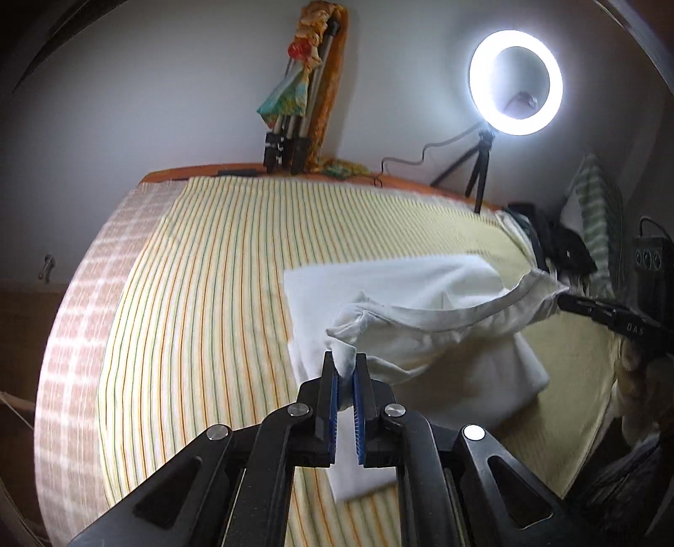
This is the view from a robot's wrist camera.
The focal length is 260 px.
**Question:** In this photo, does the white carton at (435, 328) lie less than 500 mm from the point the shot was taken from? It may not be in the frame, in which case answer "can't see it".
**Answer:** can't see it

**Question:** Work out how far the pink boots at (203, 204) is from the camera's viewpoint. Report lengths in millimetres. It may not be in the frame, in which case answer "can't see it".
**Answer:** can't see it

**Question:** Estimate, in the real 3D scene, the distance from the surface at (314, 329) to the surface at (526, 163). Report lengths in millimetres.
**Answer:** Approximately 796 mm.

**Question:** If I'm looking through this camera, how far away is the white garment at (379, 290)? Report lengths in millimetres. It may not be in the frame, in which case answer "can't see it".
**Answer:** It's roughly 240 mm from the lens.

